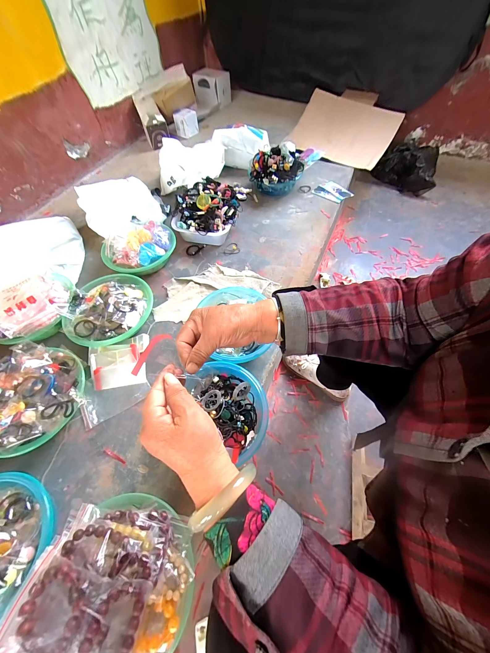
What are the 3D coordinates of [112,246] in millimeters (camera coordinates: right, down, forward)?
(-444, -267, 791)

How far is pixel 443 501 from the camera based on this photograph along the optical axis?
6.86 inches

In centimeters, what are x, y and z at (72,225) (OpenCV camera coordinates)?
(-66.7, -38.8, 91.3)

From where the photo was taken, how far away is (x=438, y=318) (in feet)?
0.822

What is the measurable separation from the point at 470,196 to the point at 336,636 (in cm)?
192.2

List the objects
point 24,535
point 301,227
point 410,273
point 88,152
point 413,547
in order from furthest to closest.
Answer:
1. point 88,152
2. point 410,273
3. point 301,227
4. point 24,535
5. point 413,547

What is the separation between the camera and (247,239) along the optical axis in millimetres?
900

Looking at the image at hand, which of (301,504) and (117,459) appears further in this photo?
(301,504)

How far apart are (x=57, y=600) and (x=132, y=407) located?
329mm

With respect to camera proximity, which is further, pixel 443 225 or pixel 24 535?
pixel 443 225

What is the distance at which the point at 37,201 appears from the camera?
104.8cm

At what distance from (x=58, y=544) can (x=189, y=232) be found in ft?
2.669

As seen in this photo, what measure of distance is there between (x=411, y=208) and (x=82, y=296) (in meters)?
1.563

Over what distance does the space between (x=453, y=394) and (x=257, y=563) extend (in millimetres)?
217

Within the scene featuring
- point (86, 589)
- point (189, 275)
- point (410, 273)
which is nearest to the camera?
point (86, 589)

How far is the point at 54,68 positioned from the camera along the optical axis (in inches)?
38.14

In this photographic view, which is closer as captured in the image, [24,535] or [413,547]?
[413,547]

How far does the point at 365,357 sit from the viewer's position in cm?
32.5

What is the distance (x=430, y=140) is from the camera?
144.4 centimetres

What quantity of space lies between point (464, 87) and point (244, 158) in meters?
1.259

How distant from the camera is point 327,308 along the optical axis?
29.9 centimetres

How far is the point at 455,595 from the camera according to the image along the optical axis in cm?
15.3

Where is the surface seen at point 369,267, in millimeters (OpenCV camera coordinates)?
(563, -269, 1071)
